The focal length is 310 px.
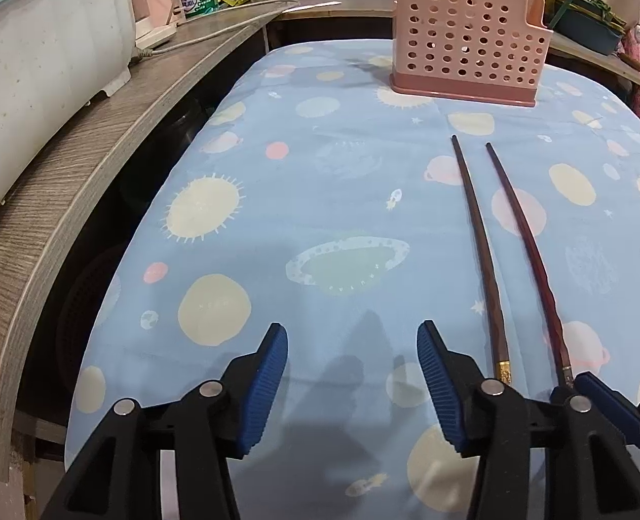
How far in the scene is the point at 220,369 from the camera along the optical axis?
6.22 inches

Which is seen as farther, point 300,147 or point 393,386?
point 300,147

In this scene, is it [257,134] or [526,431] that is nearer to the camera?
[526,431]

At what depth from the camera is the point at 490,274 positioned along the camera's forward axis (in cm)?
16.7

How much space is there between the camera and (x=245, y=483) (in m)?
0.12

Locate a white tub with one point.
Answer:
[31,69]

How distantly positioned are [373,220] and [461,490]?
171 millimetres

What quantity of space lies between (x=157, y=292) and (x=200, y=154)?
146 millimetres

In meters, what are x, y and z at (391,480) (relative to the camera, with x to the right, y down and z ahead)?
(0.031, 0.105, 0.117)

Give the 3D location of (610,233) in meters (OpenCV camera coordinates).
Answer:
(0.236, -0.019, 0.171)

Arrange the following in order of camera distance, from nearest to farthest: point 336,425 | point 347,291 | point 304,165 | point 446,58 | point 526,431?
point 526,431 → point 336,425 → point 347,291 → point 304,165 → point 446,58

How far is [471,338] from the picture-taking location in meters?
0.15

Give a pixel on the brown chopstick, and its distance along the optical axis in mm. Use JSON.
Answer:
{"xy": [486, 262], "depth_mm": 172}

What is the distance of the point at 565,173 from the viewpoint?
0.21 m

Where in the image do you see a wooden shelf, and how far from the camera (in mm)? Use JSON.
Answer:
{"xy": [112, 140], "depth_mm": 196}

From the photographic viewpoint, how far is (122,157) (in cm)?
19.7

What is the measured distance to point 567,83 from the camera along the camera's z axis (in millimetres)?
333

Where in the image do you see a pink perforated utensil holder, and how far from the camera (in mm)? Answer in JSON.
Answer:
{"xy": [469, 36], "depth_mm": 233}

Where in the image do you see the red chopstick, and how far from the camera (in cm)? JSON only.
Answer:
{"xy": [532, 254], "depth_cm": 17.1}

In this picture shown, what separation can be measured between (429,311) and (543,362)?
7.6 centimetres

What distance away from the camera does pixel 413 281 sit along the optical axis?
0.18 m

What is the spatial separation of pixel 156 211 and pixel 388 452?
24.1 centimetres
